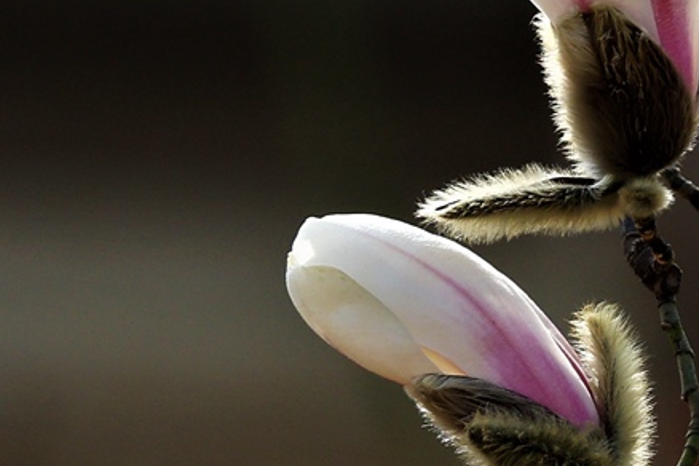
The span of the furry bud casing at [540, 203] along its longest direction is 3.7cm.
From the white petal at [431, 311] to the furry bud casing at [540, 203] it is 4.0cm.
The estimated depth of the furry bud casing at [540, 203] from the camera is 40.4cm.
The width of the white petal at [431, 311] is 2.3cm.
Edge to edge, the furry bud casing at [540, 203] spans 1.0cm.
